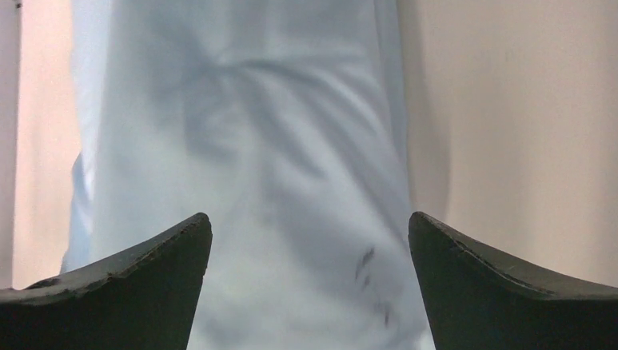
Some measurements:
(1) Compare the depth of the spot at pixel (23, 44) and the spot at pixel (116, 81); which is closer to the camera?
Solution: The spot at pixel (116, 81).
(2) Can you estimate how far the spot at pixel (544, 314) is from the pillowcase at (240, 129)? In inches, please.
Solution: 7.3 inches.
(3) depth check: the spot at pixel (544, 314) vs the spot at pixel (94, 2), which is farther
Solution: The spot at pixel (94, 2).
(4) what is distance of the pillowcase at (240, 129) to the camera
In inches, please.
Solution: 8.5 inches.
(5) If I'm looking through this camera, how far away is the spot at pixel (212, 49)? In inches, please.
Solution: 9.0 inches.
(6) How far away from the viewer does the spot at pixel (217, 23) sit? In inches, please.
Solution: 9.0 inches.
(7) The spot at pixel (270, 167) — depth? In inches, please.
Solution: 8.6 inches.
